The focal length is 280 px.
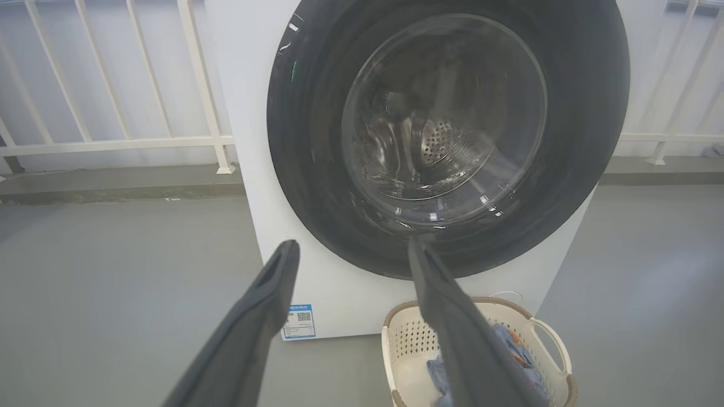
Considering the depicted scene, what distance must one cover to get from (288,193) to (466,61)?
307 mm

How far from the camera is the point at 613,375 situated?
0.524m

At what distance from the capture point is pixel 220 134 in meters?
1.092

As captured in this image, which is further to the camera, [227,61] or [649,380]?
[649,380]

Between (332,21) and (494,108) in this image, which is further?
(494,108)

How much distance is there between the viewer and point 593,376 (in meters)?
0.524

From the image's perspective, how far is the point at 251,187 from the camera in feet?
1.330

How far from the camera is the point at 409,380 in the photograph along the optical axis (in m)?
0.537

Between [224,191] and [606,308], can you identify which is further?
[224,191]

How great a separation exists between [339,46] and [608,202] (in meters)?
1.380

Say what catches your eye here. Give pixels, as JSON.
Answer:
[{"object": "basket", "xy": [543, 333]}, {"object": "door", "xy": [446, 129]}]

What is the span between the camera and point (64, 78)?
36.20 inches

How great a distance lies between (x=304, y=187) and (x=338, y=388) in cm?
39.4

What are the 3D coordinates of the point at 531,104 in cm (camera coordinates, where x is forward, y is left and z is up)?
(38.7, -24.0, 13.2)

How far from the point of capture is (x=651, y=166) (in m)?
1.242

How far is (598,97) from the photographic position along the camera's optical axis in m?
0.347

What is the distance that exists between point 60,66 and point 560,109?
4.798 feet

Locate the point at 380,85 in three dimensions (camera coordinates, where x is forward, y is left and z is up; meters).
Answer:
(0.389, -0.028, 0.158)
